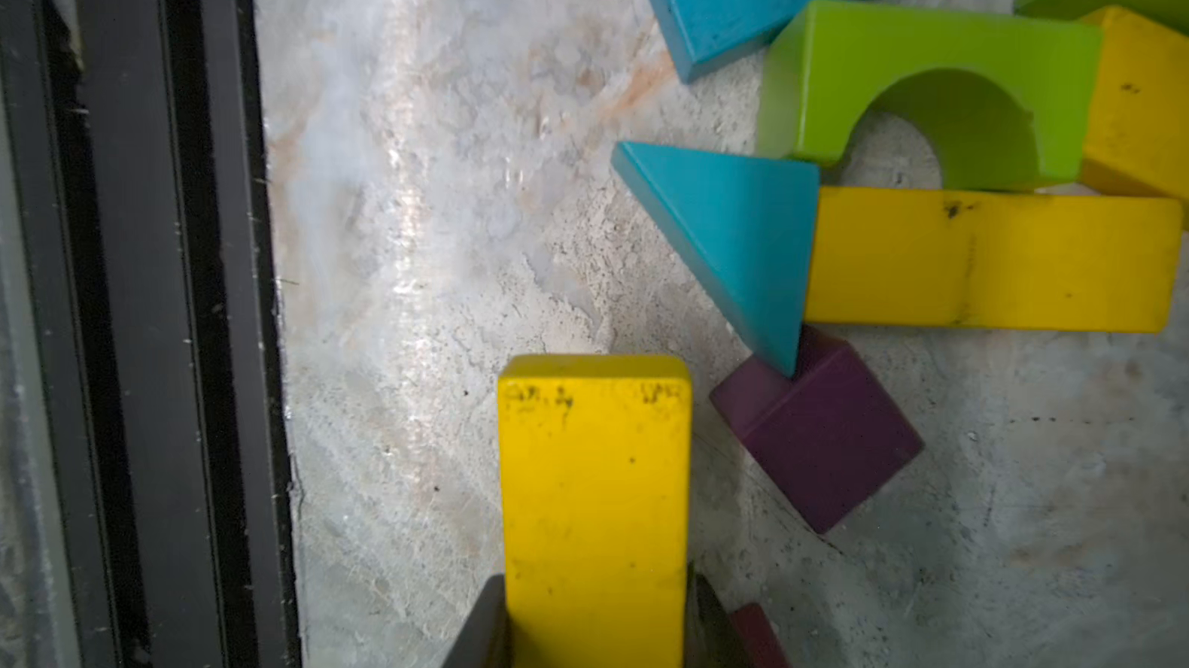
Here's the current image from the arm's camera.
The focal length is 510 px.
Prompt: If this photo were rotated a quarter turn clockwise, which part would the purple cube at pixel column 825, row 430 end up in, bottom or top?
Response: bottom

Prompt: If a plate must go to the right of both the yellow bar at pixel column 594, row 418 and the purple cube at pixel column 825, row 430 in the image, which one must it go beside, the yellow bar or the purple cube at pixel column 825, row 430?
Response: the purple cube

